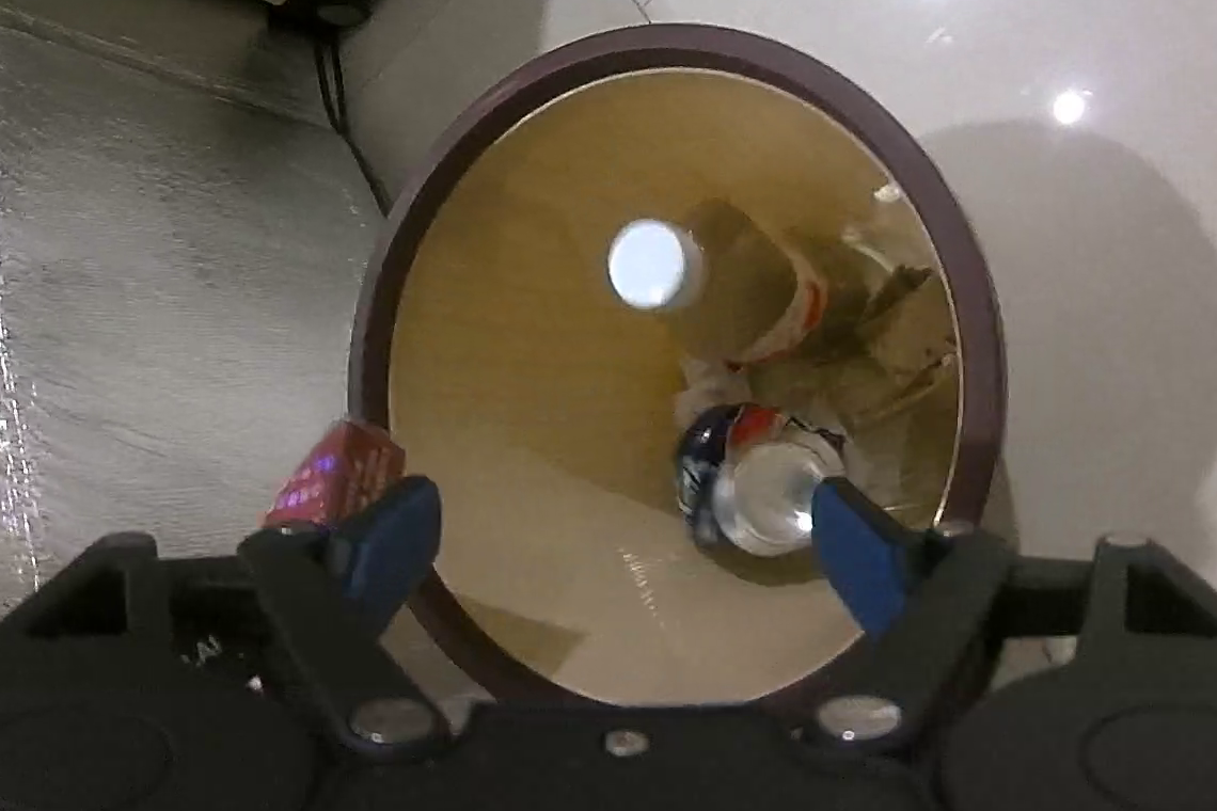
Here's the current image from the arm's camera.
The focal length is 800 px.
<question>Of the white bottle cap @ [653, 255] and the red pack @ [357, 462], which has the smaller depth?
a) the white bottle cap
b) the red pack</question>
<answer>b) the red pack</answer>
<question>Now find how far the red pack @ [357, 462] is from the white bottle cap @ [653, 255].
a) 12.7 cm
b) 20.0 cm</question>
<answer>a) 12.7 cm</answer>
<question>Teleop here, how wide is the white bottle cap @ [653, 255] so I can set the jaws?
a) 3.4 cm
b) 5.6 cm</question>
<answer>a) 3.4 cm</answer>
